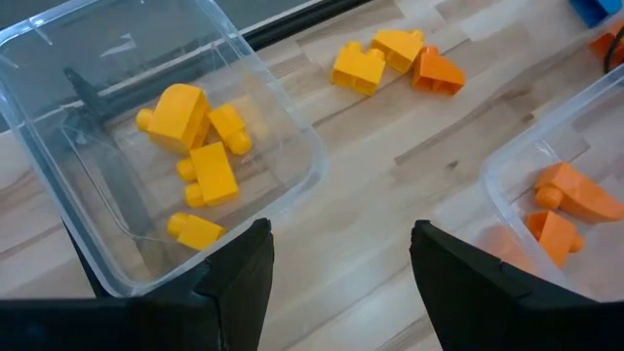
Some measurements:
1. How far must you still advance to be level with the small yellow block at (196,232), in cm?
roughly 20.2 centimetres
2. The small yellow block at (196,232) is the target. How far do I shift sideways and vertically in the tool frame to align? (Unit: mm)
left 138 millimetres and down 115 millimetres
